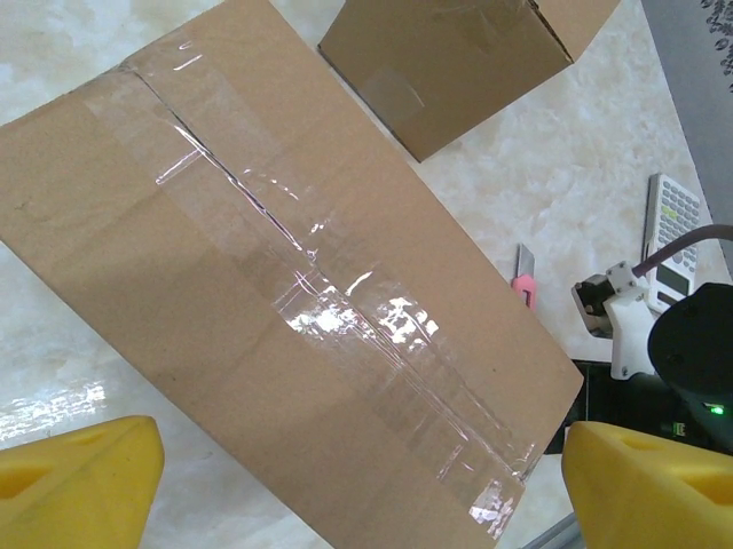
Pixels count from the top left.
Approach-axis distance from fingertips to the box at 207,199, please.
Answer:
Close to 8.6 centimeters.
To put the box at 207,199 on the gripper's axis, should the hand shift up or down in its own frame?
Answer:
Move up.
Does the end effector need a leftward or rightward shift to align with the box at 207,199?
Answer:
Left, that's it.
